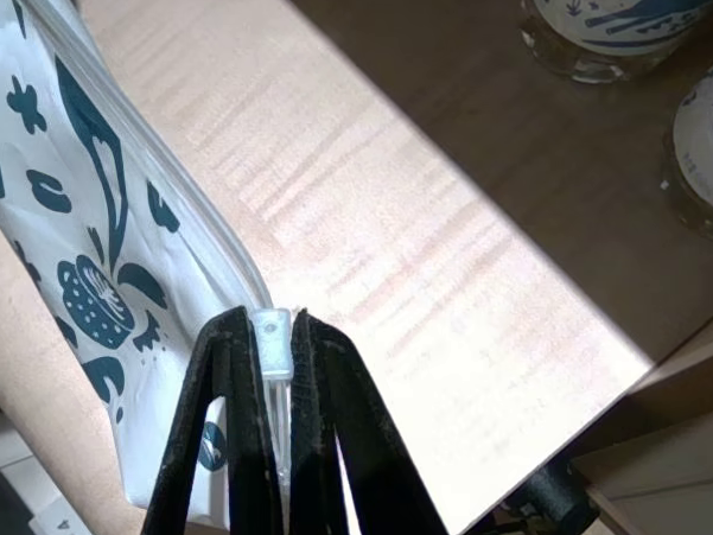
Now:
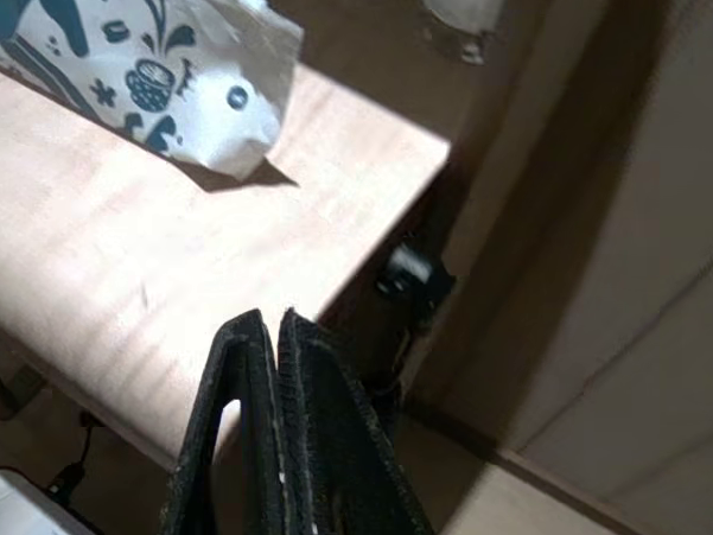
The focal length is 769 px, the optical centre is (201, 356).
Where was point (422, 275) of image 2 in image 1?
[560, 511]
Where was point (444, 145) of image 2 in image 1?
[641, 366]
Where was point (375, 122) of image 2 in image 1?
[555, 305]
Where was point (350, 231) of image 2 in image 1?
[481, 467]
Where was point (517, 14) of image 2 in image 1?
out of view
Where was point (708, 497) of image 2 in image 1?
out of view
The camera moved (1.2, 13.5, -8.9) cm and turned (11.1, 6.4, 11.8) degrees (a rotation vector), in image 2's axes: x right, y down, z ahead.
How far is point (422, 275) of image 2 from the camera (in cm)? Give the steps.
Match in image 1: (560, 511)
Lens distortion: small
Corrected for the turn = (560, 511) rotated by (-11.1, -6.4, -11.8) degrees = (514, 591)
Disparity in y = 591 - 275 = 316 px
Pixels from centre = 591 - 356 = 235 px
Depth = (focal length * move down - pixels from centre * move ahead) / disparity = (769 * 13.5 - 235 * (-8.9)) / 316 = (10381.5 - (-2091.5)) / 316 = 12473 / 316 = 39.5 cm
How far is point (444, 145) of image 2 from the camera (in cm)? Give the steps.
Match in image 1: (641, 366)
Lens distortion: small
Corrected for the turn = (641, 366) rotated by (-11.1, -6.4, -11.8) degrees = (546, 433)
Disparity in y = 433 - 145 = 288 px
Pixels from centre = 433 - 356 = 77 px
Depth = (focal length * move down - pixels from centre * move ahead) / disparity = (769 * 13.5 - 77 * (-8.9)) / 288 = (10381.5 - (-685.3)) / 288 = 11066.8 / 288 = 38.4 cm
